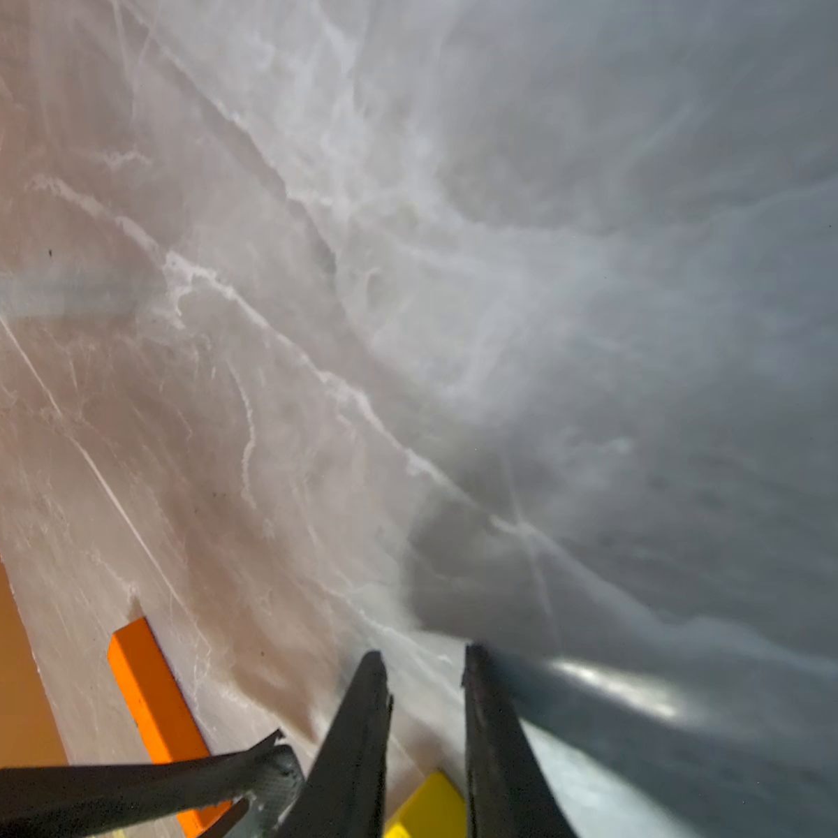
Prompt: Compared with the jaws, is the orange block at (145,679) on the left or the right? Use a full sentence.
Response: The orange block at (145,679) is positioned to the gripper's left.

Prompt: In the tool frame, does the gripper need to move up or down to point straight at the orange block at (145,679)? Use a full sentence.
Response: In gripper coordinates, pointing straight at the orange block at (145,679) requires the gripper to move down.

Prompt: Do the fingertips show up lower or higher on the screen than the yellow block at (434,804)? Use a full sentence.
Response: In the picture, the fingertips appear higher than the yellow block at (434,804).

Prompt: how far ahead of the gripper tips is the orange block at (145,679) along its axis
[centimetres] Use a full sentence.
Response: The fingertips would draw even with the orange block at (145,679) after a forward move of 7.7 cm.

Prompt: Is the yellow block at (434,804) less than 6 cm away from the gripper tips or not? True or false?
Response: True

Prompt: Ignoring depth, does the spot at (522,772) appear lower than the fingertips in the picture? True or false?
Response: True.

